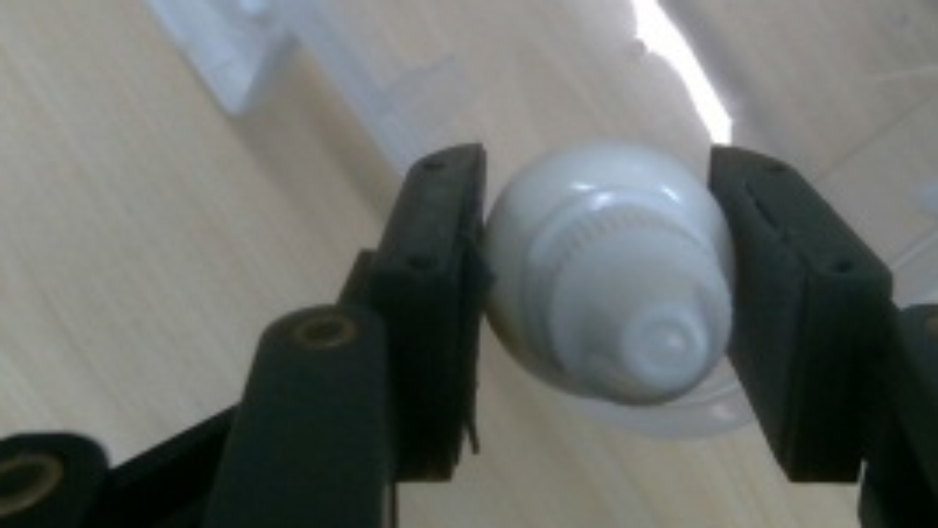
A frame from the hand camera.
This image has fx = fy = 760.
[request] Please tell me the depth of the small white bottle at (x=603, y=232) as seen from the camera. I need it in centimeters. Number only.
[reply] 7.9
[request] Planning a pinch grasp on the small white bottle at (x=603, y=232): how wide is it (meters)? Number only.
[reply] 0.026
